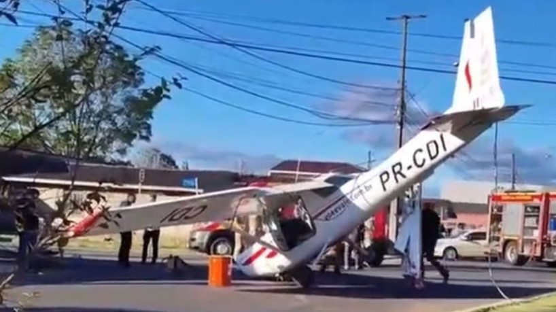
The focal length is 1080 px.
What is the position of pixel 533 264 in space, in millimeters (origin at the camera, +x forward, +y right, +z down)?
(37938, 8960, 3784)

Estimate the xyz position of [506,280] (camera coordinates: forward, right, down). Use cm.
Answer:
(2720, 574, 312)

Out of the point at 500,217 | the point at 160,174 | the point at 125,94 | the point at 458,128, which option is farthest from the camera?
the point at 160,174

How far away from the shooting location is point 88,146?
4137 millimetres

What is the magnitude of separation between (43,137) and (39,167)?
34 cm

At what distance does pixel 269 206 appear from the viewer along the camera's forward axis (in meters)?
20.2

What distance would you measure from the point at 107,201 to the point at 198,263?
2387 cm

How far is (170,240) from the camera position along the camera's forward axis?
4481cm

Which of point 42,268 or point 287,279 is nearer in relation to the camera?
point 42,268

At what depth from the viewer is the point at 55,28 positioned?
419 centimetres

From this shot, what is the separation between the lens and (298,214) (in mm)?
20391

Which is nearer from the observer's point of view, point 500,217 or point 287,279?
point 287,279

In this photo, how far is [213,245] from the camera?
102 feet

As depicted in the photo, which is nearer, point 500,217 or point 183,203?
point 183,203

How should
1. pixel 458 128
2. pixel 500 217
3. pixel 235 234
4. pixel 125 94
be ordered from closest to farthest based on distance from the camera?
pixel 125 94
pixel 458 128
pixel 235 234
pixel 500 217

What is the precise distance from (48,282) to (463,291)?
27.7 feet

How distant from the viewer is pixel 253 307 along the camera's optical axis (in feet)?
55.1

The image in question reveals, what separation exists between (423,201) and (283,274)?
3424 millimetres

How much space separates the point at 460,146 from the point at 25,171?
15.0 m

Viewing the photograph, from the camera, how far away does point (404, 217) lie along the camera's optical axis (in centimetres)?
2081

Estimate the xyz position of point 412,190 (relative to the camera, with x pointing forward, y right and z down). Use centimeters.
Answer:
(2009, 249, 64)

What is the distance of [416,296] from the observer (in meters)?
19.8

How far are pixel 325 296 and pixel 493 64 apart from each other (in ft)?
16.4
